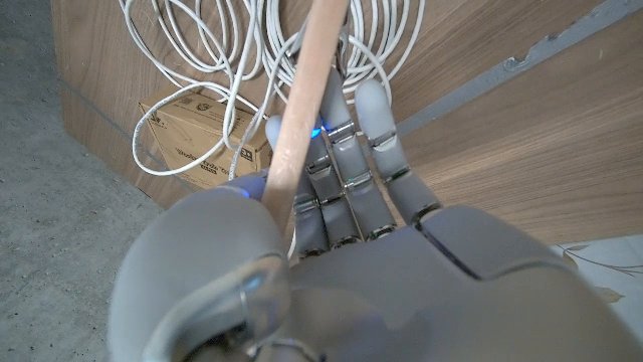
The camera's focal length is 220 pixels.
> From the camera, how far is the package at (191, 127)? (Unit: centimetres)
33.1
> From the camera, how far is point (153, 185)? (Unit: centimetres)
65.9
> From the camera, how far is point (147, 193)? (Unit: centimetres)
71.0
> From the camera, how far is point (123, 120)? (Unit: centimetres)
50.3
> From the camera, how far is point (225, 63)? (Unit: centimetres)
31.3
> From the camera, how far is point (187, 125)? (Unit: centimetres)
33.1
